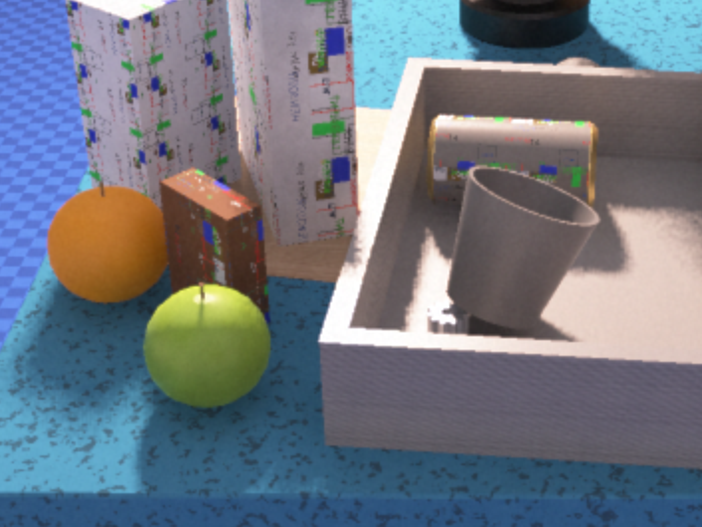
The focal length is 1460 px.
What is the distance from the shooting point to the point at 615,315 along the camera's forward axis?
964mm

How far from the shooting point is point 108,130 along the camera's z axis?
1.071 meters

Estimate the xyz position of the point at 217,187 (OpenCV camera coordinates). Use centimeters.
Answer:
(-8.5, -4.9, 95.2)

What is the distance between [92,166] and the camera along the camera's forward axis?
3.623 ft

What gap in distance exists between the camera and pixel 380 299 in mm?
969

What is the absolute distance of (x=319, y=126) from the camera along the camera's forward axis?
3.326ft

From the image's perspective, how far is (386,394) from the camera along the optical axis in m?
0.844

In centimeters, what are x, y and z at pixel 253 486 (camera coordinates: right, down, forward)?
(-5.4, 12.6, 84.5)

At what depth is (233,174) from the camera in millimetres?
1135

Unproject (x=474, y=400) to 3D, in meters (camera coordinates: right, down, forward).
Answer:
(0.070, 0.078, 0.836)

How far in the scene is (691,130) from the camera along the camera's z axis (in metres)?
1.122

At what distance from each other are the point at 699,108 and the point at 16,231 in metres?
1.720

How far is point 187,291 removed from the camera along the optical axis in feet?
2.933
